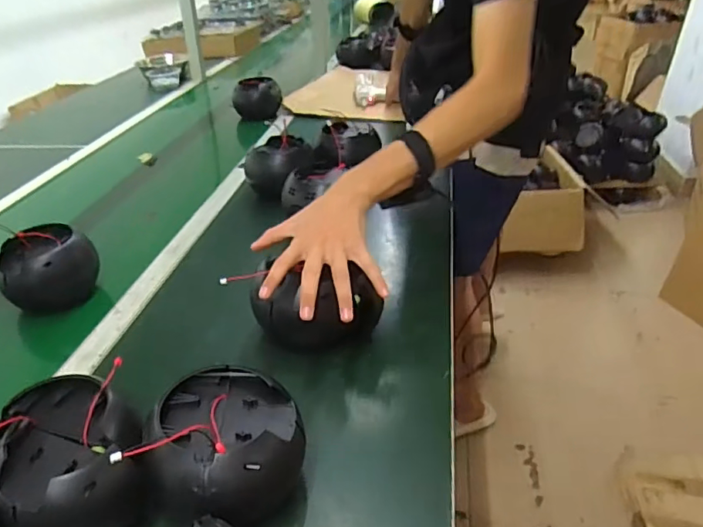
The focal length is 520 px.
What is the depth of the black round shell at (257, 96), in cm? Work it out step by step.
Edge pixels: (231, 98), (282, 98)
True span ~ 13.8 cm
Span in the image = 282 - 231 = 51 px
Depth = focal length * true span / span in the image = 520 * 13.8 / 51 = 140.7 cm
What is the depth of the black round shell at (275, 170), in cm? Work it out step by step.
Edge pixels: (300, 137), (253, 190)
True span ~ 13.3 cm
Span in the image = sqrt((300 - 253)**2 + (190 - 137)**2) = 71 px
Depth = focal length * true span / span in the image = 520 * 13.3 / 71 = 97.4 cm
